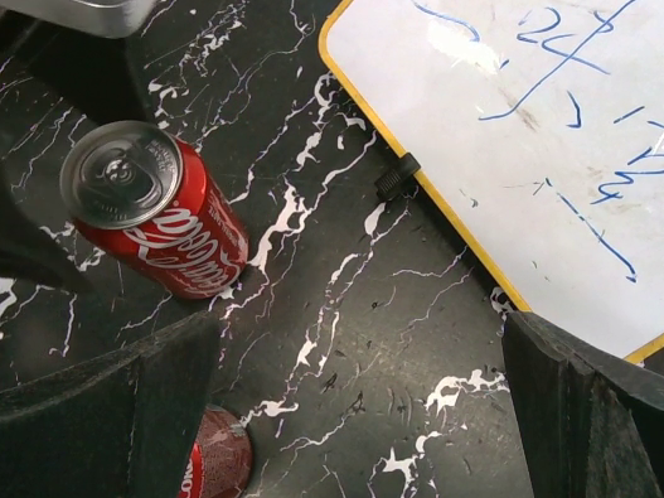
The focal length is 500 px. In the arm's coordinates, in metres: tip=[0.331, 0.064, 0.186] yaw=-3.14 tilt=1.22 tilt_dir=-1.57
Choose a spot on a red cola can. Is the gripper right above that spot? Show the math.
Red cola can: pixel (143, 197)
Going straight down, the gripper lands at: (363, 383)
Error right in the picture: about -0.098 m
Error up in the picture: about 0.067 m
Picture right, in the arm's axes = (cos(yaw), sin(yaw)) = (cos(-3.14), sin(-3.14)) = (-1.000, -0.002)
Picture up, in the arm's axes = (-sin(yaw), cos(yaw)) = (0.002, -1.000)
Move = error right * picture right + error up * picture up = -0.098 * (-1.000, -0.002) + 0.067 * (0.002, -1.000) = (0.098, -0.067) m
Target = tip + move = (0.331, 0.064) + (0.098, -0.067) = (0.429, -0.003) m
Distance to move = sqrt(0.098^2 + (-0.067)^2) = 0.119 m
Lined up (within 0.02 m)? 0.119 >= 0.02, so no
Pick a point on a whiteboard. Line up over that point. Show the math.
Whiteboard: pixel (591, 109)
Going straight down, the gripper lands at: (363, 383)
Error right in the picture: about 0.126 m
Error up in the picture: about 0.141 m
Picture right, in the arm's axes = (cos(yaw), sin(yaw)) = (cos(-3.14), sin(-3.14)) = (-1.000, -0.002)
Picture up, in the arm's axes = (-sin(yaw), cos(yaw)) = (0.002, -1.000)
Move = error right * picture right + error up * picture up = 0.126 * (-1.000, -0.002) + 0.141 * (0.002, -1.000) = (-0.126, -0.141) m
Target = tip + move = (0.331, 0.064) + (-0.126, -0.141) = (0.205, -0.077) m
Distance to move = sqrt((-0.126)^2 + (-0.141)^2) = 0.189 m
Already lined up (within 0.02 m)? 0.189 >= 0.02, so no
